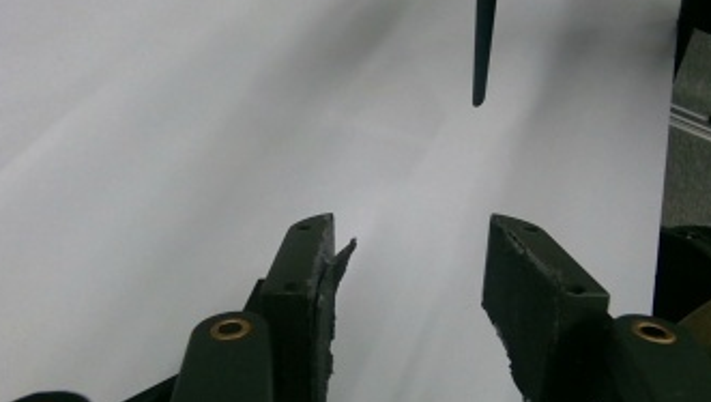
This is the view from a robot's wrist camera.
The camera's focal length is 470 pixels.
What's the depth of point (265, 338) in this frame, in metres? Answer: 0.067 m
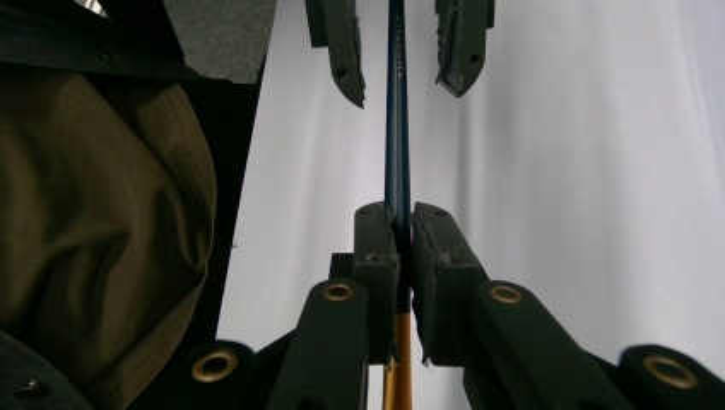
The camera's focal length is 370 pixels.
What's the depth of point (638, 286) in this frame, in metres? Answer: 0.193 m
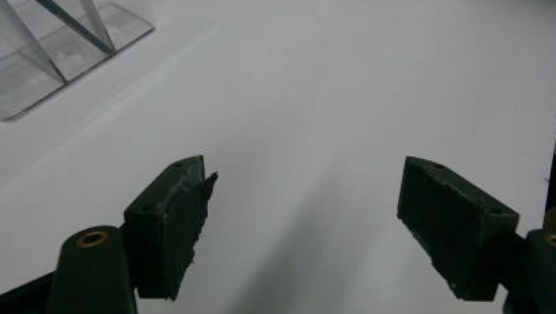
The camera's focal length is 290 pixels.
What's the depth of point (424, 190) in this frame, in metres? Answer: 0.087 m
